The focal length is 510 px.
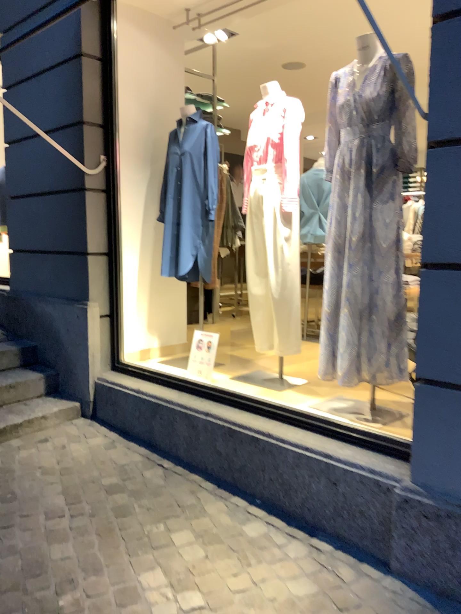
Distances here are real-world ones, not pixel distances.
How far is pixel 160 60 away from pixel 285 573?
3270mm

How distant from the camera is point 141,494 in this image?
7.91 feet

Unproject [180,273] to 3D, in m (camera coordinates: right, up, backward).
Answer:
(-0.33, 0.18, -3.39)

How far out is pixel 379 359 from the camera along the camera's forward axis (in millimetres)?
2408

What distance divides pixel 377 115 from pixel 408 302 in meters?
0.94

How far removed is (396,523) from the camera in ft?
6.21

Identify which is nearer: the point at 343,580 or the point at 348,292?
the point at 343,580

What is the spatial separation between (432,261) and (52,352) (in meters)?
2.78

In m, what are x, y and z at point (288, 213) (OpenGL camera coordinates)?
(0.33, 0.48, -2.84)

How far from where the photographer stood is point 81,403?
3436 mm

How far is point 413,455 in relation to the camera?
186cm

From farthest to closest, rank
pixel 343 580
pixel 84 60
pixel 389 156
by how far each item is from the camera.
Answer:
pixel 84 60 > pixel 389 156 > pixel 343 580

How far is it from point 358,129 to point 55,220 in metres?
2.18

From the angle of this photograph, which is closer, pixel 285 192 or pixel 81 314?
pixel 285 192

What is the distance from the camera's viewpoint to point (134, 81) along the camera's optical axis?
3.41 metres

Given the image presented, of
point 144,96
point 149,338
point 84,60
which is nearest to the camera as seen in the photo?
point 84,60

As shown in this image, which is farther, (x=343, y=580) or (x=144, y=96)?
(x=144, y=96)

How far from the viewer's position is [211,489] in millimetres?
2494

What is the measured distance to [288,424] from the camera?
2408mm

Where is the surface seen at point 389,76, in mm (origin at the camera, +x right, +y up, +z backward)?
(706, 990, -2266)

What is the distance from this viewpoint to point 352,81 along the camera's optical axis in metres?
2.38

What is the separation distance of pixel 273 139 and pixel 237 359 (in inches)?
59.9

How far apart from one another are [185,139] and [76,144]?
74 centimetres
